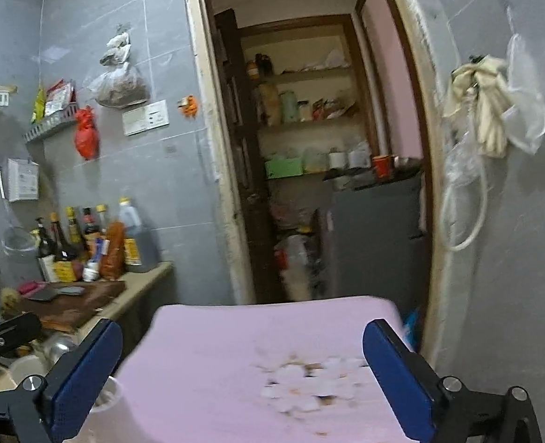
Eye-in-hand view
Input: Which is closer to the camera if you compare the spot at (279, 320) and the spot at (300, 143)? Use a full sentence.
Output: Checking the spot at (279, 320) against the spot at (300, 143), the one with less depth is the spot at (279, 320).
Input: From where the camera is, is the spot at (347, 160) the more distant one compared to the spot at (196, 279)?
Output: Yes.
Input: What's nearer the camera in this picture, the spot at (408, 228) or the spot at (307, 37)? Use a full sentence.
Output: Between the spot at (408, 228) and the spot at (307, 37), the one that comes first in depth is the spot at (408, 228).
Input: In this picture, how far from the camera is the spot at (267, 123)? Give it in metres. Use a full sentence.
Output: The range from the camera to the spot at (267, 123) is 2.03 m.
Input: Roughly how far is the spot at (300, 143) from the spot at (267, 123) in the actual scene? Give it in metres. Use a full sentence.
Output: The direct distance between the spot at (300, 143) and the spot at (267, 123) works out to 0.29 m.
